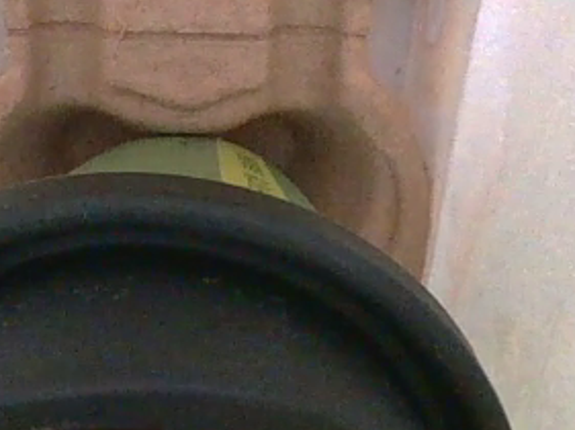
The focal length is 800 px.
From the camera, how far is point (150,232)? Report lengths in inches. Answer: Roughly 3 in.
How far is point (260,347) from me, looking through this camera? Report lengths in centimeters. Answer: Roughly 7 cm.
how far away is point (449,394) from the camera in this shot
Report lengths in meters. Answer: Roughly 0.08 m.
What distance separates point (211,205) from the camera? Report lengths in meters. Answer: Roughly 0.08 m.
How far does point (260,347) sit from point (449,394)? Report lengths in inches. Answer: Roughly 1 in.
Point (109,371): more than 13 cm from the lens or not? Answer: No.
